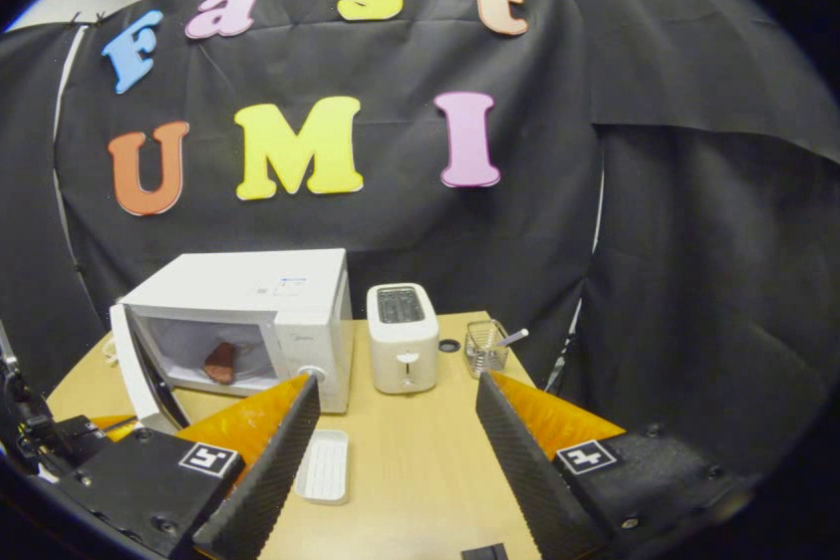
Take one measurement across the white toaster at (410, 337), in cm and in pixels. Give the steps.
True size ≈ 11.8 cm
Edge pixels: (371, 340), (437, 335)
Size in pixels = √((437 - 371)² + (340 - 335)²) = 66 px
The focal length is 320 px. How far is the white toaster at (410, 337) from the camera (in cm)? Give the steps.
Distance from the camera = focal length · true size / size in pixels = 320 · 11.8 / 66 = 57.2 cm
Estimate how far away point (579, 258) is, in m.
0.92
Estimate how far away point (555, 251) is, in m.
0.91
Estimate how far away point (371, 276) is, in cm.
92.5
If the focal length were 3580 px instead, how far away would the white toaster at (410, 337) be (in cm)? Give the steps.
Distance from the camera = focal length · true size / size in pixels = 3580 · 11.8 / 66 = 640.1 cm
